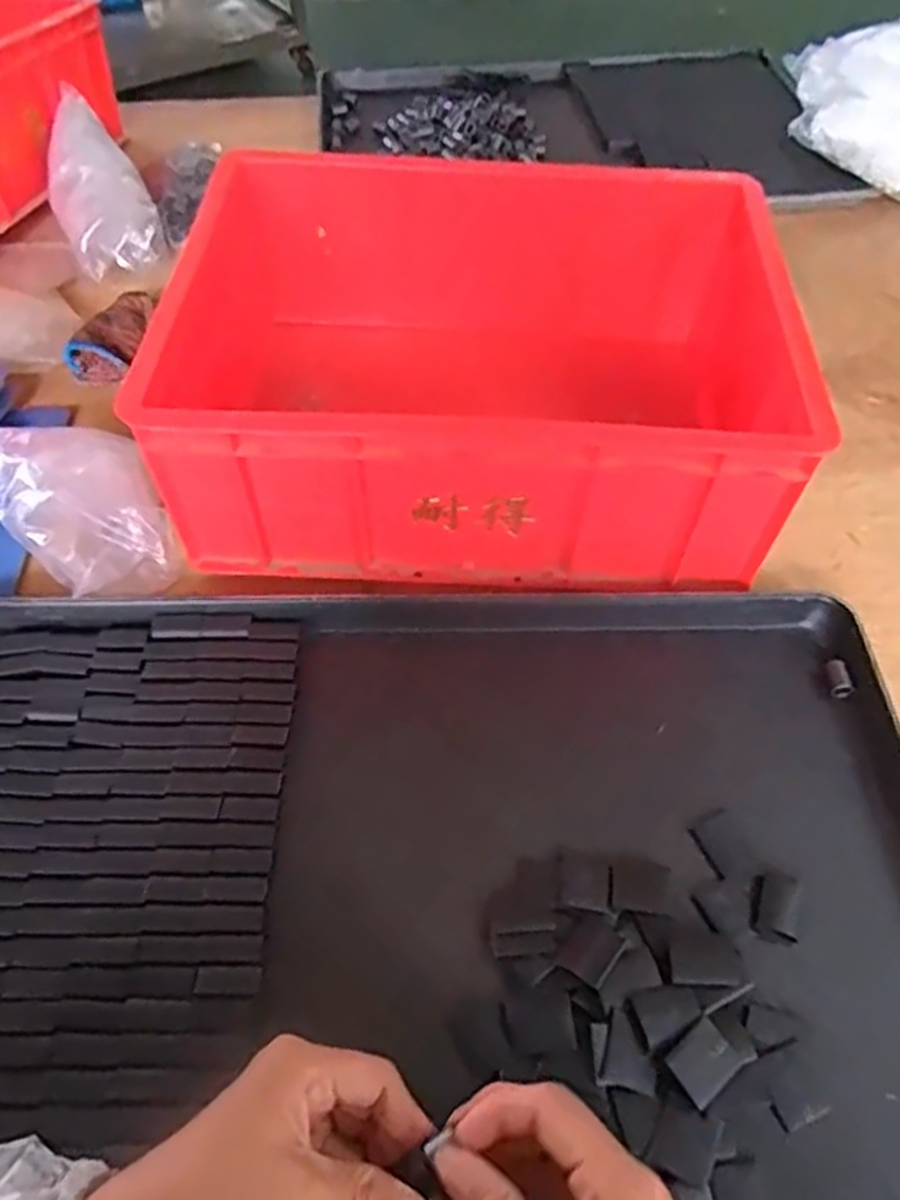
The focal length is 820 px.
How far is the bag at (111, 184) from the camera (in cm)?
78.5
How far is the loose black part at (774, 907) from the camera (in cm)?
43.8
